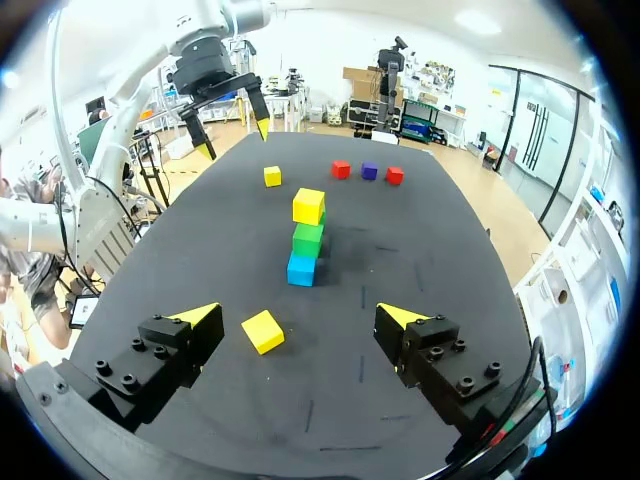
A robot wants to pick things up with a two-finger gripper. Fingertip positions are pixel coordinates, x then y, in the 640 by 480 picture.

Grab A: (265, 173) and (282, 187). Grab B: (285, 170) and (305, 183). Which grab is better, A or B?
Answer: A

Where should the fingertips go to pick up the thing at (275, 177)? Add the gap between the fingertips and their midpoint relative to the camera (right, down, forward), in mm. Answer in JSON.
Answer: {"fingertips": [[260, 181], [284, 178]], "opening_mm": 51, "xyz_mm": [-70, -110, 427]}

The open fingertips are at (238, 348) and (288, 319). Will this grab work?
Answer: Yes

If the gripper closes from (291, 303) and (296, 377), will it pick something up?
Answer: No

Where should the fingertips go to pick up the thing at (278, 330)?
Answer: [[244, 348], [286, 324]]

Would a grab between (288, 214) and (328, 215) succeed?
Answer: Yes

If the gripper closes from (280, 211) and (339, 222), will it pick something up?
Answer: Yes

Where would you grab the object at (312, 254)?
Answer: [[281, 220], [336, 225]]

